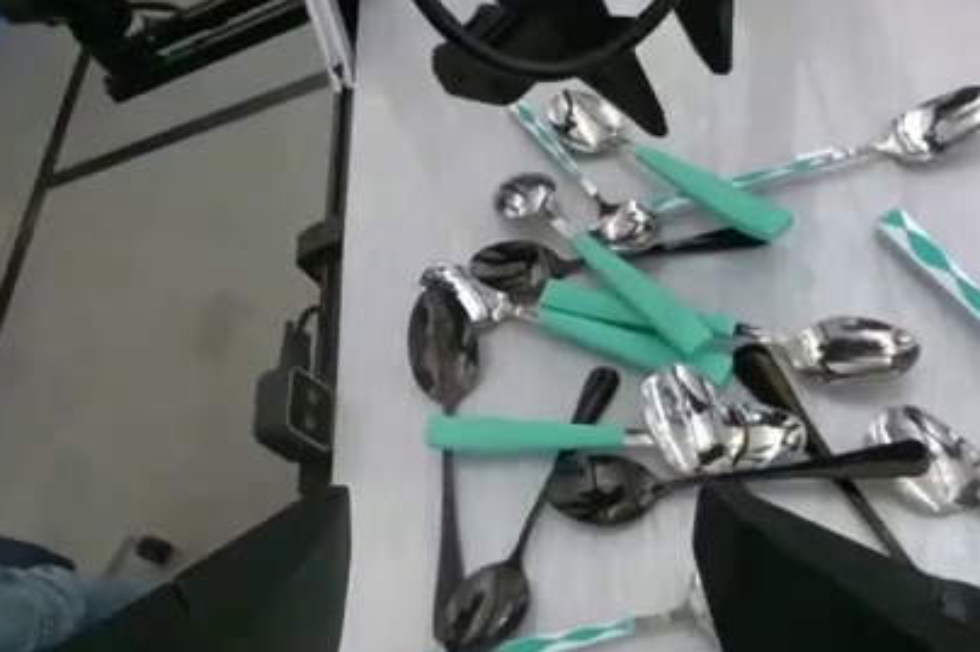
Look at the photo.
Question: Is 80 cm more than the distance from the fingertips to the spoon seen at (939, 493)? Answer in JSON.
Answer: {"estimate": true}

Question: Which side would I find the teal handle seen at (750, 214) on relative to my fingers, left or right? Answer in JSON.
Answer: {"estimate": "right"}

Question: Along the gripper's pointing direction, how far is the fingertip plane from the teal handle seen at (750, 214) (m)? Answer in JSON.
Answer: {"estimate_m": 0.323}

